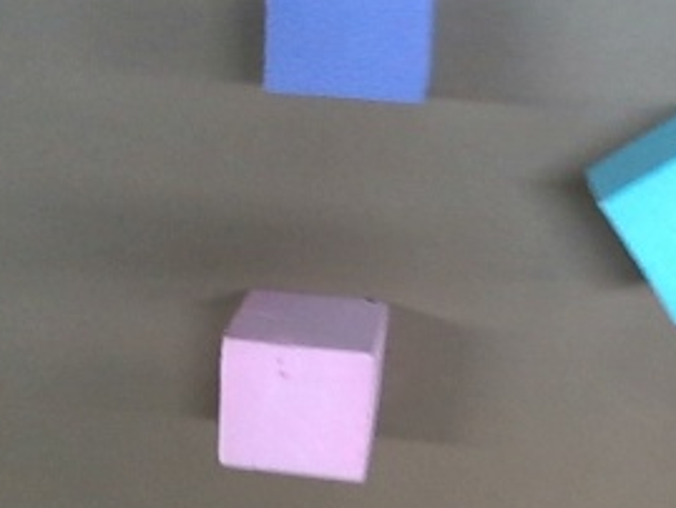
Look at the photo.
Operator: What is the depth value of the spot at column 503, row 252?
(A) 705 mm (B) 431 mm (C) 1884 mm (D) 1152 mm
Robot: B
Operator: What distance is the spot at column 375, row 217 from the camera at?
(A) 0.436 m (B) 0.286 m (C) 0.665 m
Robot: A
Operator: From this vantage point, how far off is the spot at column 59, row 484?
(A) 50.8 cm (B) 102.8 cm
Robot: A
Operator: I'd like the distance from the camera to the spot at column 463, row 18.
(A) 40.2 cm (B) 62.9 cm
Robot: A
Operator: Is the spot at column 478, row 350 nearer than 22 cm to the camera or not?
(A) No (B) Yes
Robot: A
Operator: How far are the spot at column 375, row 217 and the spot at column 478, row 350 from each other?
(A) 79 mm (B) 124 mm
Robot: A
